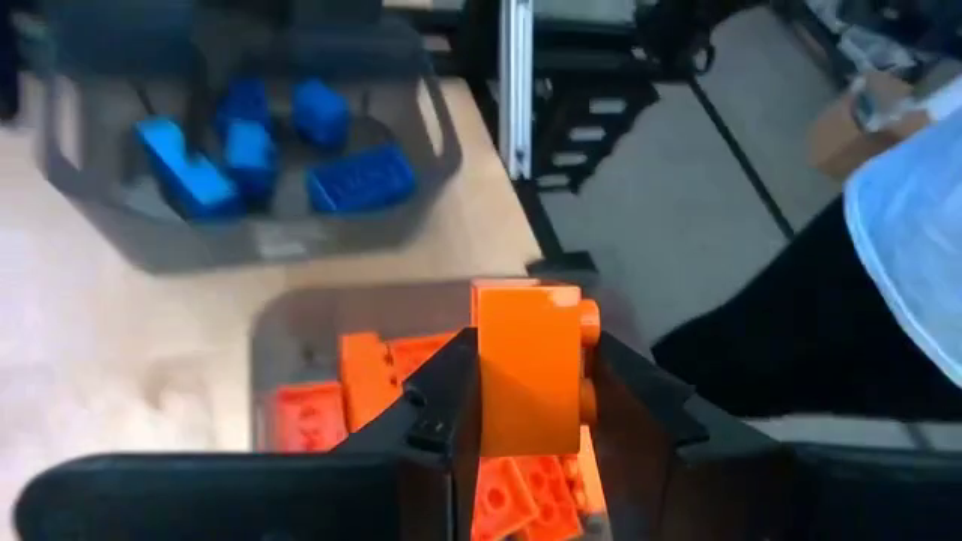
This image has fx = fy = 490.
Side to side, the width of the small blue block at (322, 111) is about 4 centimetres.
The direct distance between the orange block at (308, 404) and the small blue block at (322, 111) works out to 20 centimetres.
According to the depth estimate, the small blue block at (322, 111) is 33 centimetres from the camera.
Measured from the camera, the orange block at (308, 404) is 23 centimetres away.
